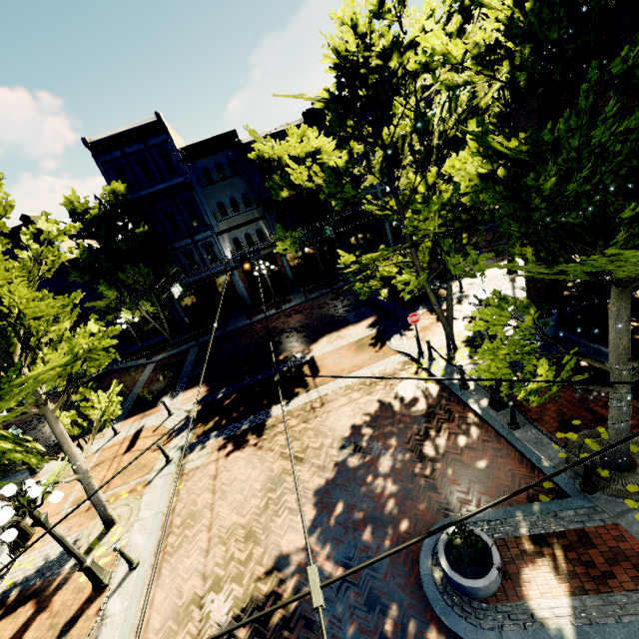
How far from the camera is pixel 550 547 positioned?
5.96 m

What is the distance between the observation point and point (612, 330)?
5.43m

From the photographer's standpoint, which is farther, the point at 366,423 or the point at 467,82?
the point at 366,423

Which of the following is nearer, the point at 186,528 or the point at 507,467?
the point at 507,467

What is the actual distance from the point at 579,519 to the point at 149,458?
43.6 ft

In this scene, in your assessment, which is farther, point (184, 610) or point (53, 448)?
point (53, 448)

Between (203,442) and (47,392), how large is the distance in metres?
5.79

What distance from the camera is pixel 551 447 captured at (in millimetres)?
7598

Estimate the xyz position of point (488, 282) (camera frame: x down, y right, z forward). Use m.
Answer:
(-1.90, 8.59, 16.22)

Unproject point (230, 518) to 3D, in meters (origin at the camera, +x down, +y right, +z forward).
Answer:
(5.57, -2.50, 8.94)

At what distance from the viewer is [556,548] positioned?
19.4ft

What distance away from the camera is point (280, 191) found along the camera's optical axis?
19984 millimetres

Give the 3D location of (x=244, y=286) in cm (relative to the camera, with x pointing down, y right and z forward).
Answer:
(-275, -619, 2625)

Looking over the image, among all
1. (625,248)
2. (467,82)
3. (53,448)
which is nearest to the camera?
(625,248)

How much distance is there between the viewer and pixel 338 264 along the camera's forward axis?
1062 inches

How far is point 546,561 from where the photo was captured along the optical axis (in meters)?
5.80

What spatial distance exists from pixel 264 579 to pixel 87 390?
6.44 metres

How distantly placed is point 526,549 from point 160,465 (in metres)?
11.4

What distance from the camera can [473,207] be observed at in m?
9.32

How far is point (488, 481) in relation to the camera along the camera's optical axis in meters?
7.52

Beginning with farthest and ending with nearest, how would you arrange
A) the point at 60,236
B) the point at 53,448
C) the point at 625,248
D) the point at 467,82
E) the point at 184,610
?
the point at 53,448
the point at 60,236
the point at 184,610
the point at 467,82
the point at 625,248

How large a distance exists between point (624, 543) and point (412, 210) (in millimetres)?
7747

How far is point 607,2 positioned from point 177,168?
24.3 m
